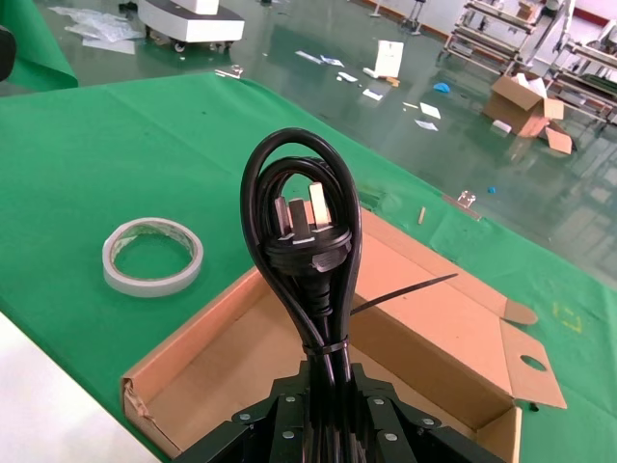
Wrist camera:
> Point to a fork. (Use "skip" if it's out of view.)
skip
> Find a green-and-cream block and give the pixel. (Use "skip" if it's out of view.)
skip
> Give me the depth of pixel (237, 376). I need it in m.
roughly 0.30m
